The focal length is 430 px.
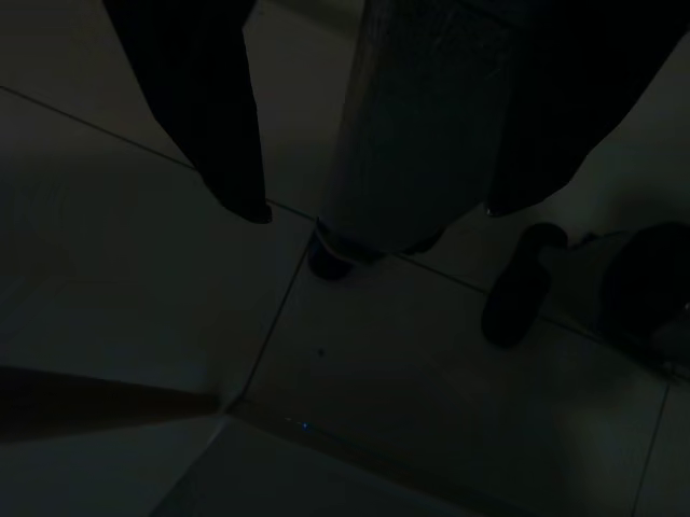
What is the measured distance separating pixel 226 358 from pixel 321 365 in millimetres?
119

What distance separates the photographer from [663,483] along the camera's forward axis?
54.9 cm

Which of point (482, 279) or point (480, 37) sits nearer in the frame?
point (480, 37)

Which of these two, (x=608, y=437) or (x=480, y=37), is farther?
(x=608, y=437)

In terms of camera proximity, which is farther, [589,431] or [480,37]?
[589,431]

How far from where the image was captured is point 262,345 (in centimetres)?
53.8

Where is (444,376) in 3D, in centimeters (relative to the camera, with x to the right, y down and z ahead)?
(13.1, 14.7, 54.8)

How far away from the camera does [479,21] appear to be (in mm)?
88

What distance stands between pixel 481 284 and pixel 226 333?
1.112ft

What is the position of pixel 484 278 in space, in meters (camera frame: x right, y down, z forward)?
(0.190, 0.021, 0.570)

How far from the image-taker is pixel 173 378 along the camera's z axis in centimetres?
52.0

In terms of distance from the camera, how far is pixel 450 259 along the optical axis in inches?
22.42

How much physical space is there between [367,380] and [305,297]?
13.2 cm

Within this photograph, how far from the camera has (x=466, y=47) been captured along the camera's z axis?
9.3cm

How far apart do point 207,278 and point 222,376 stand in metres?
0.12

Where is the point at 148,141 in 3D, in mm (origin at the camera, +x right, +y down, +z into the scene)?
(-255, -159, 554)

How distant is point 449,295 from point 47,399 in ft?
1.51

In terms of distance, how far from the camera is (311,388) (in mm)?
534

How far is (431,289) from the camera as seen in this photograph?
56.2 cm

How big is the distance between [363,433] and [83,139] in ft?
1.71

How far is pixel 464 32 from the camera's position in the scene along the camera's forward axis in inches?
3.59
